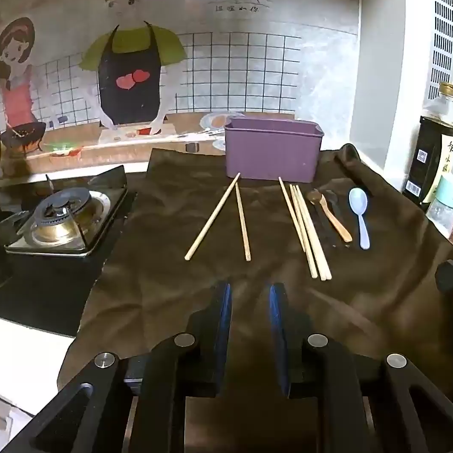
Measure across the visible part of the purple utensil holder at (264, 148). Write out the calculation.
Real size ~ 17.7 cm
Opposite edges: (226, 145), (318, 152)
Size in pixels = sqrt((318 - 226)**2 + (152 - 145)**2) = 92 px
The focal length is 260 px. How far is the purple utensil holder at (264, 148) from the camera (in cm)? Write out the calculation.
Distance = focal length * real size / size in pixels = 260 * 17.7 / 92 = 50.0 cm
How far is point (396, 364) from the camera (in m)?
0.061
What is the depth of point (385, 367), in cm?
6.2
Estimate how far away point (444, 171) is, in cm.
37.4
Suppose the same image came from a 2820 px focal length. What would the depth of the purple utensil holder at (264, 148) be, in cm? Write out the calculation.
Distance = focal length * real size / size in pixels = 2820 * 17.7 / 92 = 542.5 cm
